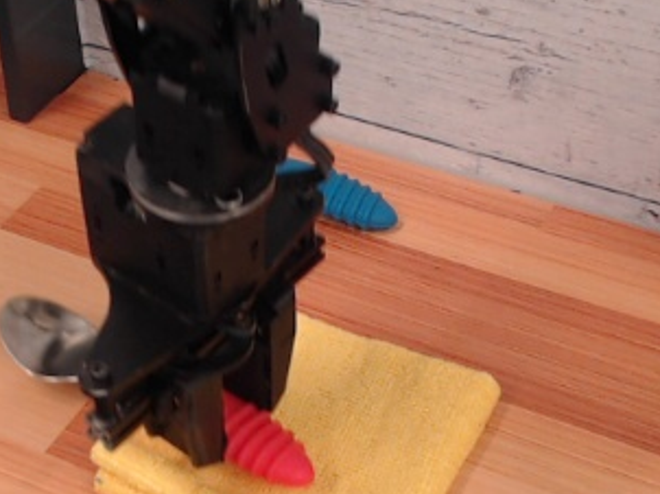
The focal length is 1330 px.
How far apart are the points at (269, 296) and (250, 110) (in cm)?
9.7
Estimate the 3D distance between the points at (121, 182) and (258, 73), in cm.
6.5
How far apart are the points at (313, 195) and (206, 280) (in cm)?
6.4
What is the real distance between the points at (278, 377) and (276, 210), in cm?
5.7
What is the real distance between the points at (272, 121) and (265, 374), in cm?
12.2
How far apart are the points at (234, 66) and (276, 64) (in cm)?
1.3
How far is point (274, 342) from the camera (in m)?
0.419
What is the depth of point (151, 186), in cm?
35.2
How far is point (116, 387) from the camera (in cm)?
36.6
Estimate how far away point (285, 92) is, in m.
0.332
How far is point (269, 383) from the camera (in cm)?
43.6
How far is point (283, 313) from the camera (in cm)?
41.1
